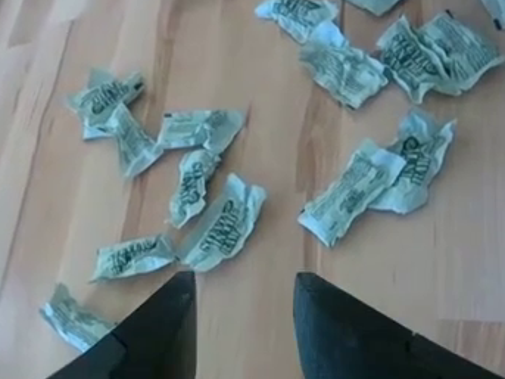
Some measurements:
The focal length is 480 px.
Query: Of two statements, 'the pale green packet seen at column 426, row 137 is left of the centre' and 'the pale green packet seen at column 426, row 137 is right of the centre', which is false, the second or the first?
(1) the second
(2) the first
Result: 2
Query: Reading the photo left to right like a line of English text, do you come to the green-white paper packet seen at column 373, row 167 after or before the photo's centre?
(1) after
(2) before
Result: 1
